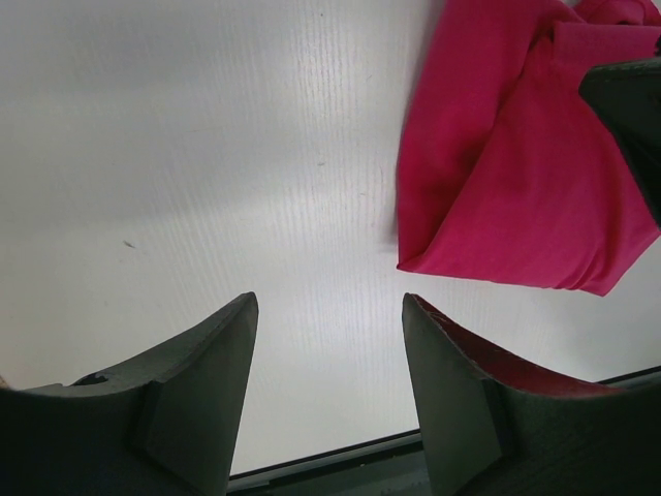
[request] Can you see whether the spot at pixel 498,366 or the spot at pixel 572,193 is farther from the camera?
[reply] the spot at pixel 572,193
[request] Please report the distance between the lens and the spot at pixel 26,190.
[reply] approximately 0.229 metres
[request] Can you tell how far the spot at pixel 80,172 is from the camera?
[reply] approximately 0.230 metres
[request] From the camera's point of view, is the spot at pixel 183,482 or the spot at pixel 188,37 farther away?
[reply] the spot at pixel 188,37
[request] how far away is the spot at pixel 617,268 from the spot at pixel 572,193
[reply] approximately 0.082 metres
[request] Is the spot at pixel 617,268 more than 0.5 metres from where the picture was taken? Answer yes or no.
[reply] no
